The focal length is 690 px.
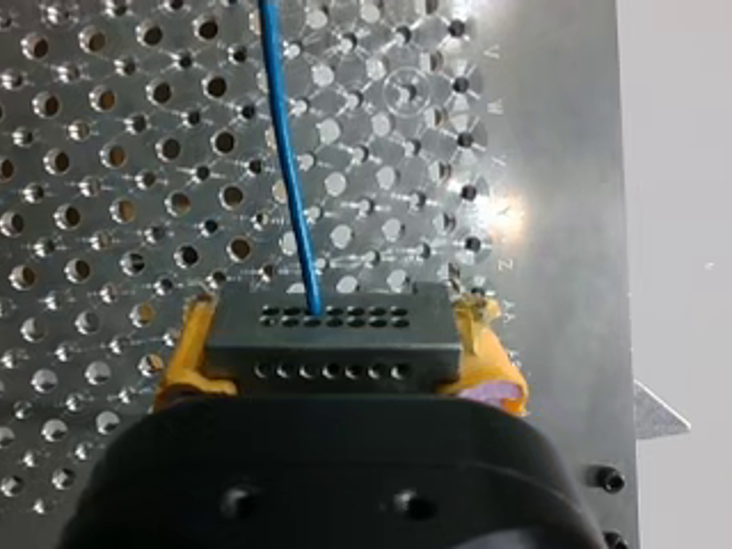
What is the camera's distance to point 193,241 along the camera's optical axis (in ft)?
0.899

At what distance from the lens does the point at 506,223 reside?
0.943 feet

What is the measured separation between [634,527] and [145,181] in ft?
0.844

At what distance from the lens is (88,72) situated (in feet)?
0.821

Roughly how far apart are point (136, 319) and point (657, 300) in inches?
9.03

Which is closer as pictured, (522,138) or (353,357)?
(353,357)

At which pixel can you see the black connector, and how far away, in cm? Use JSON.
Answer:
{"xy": [330, 328], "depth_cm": 11.6}

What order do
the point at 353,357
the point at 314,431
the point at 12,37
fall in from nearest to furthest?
the point at 314,431 < the point at 353,357 < the point at 12,37

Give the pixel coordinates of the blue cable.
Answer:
(291,172)

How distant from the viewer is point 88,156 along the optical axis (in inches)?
10.12

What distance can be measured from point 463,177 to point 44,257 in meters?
0.167

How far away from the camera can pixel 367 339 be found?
11.3 centimetres

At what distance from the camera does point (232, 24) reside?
0.256 m

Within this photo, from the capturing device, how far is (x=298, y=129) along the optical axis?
272mm

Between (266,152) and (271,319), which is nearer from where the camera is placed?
(271,319)

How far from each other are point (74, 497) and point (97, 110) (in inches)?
6.23

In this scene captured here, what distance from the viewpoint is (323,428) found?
83mm

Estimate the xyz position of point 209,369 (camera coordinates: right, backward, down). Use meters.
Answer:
(-0.026, -0.113, 0.016)

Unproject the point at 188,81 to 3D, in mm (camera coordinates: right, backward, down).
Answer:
(-66, -257, -72)
